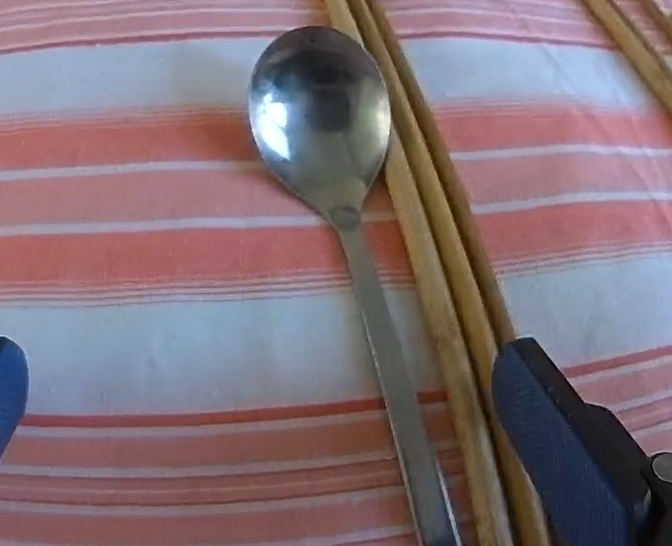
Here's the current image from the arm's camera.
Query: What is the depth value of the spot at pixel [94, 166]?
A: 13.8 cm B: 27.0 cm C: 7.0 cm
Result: A
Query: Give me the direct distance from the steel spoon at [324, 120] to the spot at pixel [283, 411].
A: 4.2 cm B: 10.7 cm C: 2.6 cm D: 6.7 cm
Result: D
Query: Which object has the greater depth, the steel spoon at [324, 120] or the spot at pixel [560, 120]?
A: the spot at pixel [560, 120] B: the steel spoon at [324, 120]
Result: A
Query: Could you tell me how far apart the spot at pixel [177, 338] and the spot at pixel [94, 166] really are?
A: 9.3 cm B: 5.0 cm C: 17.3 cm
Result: B
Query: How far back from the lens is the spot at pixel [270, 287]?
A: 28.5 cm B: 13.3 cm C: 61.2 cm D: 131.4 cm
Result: B
